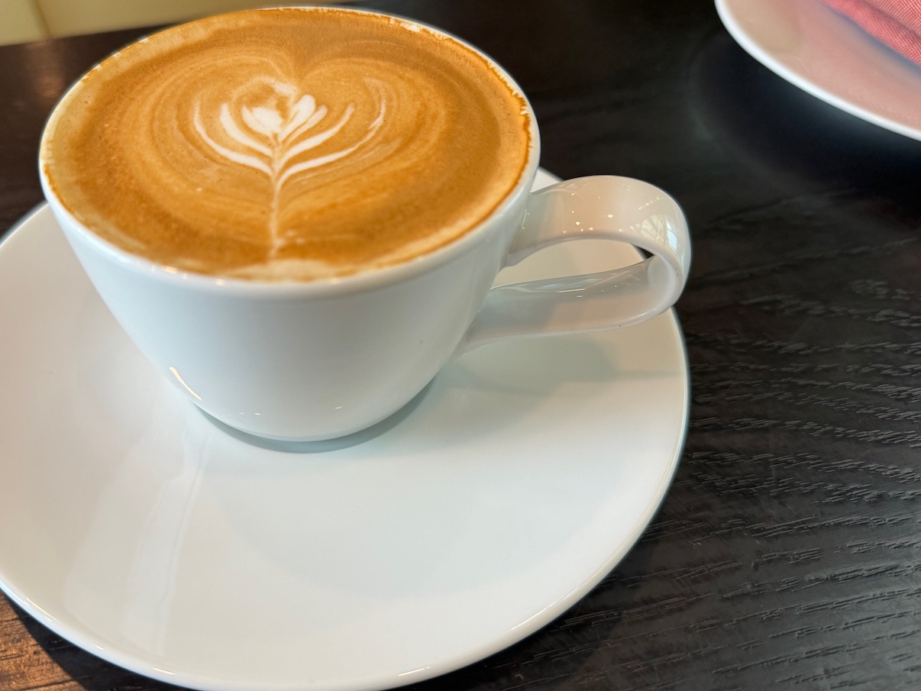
### Is the camera closer to the cup rim than to the white plate seen at 288,517?
yes

### Please tell me the depth of the white coffee cup as seen from the camera. Tell me briefly.
Approximately 191 millimetres.

### Which is closer to the camera if you compare the coffee and point 322,631? Tell me briefly.
Pretty sure it's point 322,631.

### depth of the cup handle
Tell me briefly.
Somewhere near 230 millimetres.

### Is point 137,419 farther from the camera than point 425,597?
yes

### what is distance between point 102,575 and the cup handle seen at 589,290
Tell me briefly.
roughly 119 millimetres

### How far away from the viewer does point 102,575 sit? Tell me briefly.
Close to 196 millimetres.

### Distance between the coffee seen at 286,146 and the white coffee cup seen at 384,308 please
Tell me briefly.
That's roughly 49 millimetres.

